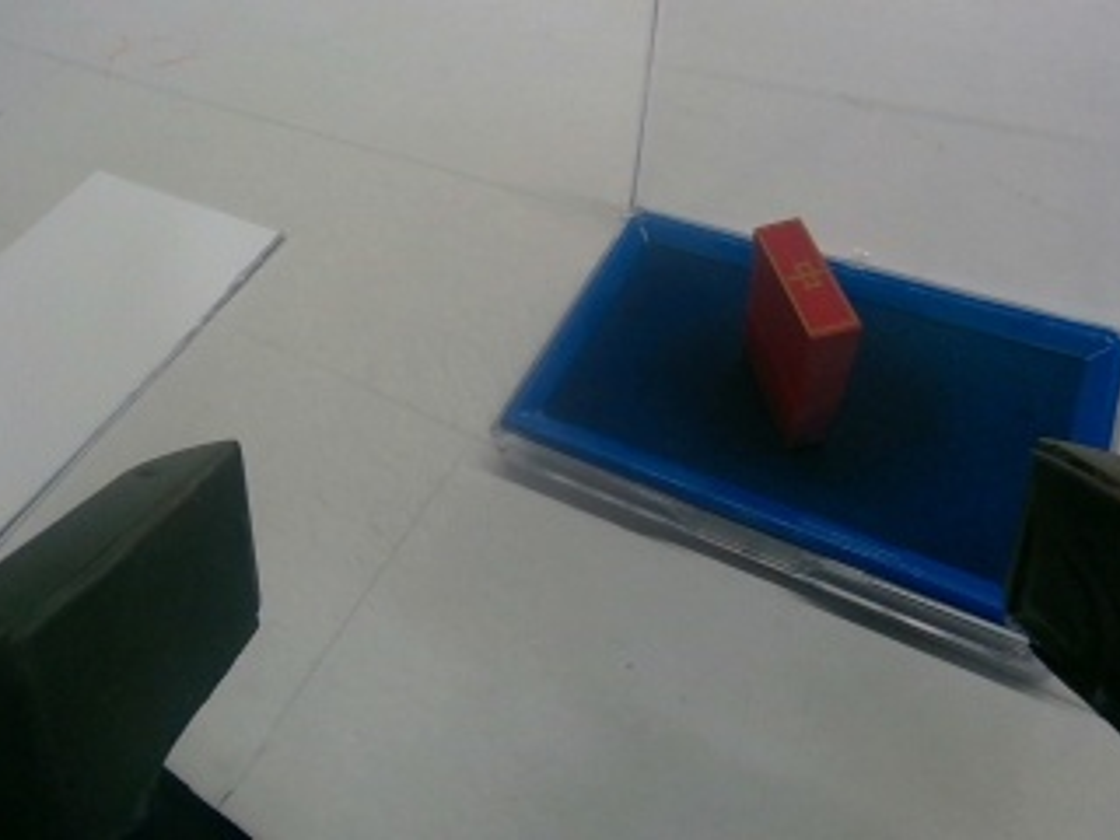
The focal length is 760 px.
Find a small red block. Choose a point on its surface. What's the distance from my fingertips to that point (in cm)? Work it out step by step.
Where the fingertips would meet: pixel (618, 463), depth ≈ 11.2 cm
Small red block: pixel (803, 330), depth ≈ 14.9 cm
Forward = object depth − fingertip depth = 14.9 − 11.2 = 3.7 cm
Right of the fingertips ≈ 3.9 cm
Down from the fingertips ≈ -2.4 cm
Total distance = √(forward² + right² + down²) = √(3.7² + 3.9² + (-2.4)²) = 5.9 cm
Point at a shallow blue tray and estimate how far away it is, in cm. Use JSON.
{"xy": [659, 351], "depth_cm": 20.2}
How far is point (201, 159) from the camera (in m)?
0.306
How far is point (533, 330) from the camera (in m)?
0.232
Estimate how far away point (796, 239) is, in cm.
15.9
